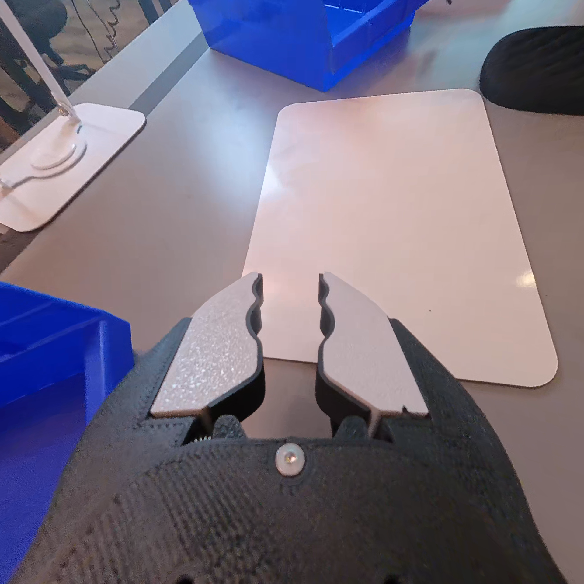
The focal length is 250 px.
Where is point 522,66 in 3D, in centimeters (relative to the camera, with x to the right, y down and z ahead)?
(23.7, -23.3, 25.3)

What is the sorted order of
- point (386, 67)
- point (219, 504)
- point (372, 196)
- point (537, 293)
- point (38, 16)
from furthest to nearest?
point (38, 16), point (386, 67), point (372, 196), point (537, 293), point (219, 504)

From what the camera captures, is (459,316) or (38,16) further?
(38,16)

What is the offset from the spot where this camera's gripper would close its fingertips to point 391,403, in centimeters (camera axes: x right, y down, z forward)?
(2.7, 3.8, -8.0)

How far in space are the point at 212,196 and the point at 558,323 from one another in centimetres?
31.9

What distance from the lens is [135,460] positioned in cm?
5.3

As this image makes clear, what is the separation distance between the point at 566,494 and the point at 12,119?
90.32 inches

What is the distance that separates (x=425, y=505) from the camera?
0.044 metres

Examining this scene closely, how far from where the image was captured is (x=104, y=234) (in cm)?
27.0

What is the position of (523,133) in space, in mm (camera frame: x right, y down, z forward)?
(231, -158, 244)

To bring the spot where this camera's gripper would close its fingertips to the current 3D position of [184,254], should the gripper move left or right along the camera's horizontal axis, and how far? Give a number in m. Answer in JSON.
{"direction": "left", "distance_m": 0.107}

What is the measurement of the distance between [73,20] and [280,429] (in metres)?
4.634

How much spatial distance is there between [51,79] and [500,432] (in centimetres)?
59.2

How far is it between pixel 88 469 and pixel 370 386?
0.068m

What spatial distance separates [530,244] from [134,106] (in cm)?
52.6

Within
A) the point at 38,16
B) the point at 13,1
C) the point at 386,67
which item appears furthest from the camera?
the point at 38,16

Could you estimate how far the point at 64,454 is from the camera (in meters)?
0.178

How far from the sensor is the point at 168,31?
469 millimetres

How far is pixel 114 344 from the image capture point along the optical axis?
0.546 ft

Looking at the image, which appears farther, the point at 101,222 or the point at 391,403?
the point at 101,222

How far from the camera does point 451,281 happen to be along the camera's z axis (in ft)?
0.632

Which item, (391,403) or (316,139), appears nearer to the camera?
(391,403)

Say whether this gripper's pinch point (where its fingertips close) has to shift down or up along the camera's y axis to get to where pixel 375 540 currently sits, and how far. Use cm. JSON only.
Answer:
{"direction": "down", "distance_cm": 5.0}

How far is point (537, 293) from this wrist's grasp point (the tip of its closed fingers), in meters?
0.184

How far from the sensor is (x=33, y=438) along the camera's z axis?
0.612 ft

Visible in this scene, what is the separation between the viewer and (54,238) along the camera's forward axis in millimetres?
278

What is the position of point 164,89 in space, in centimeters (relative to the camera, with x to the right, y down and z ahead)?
(-20.0, -31.7, 38.3)
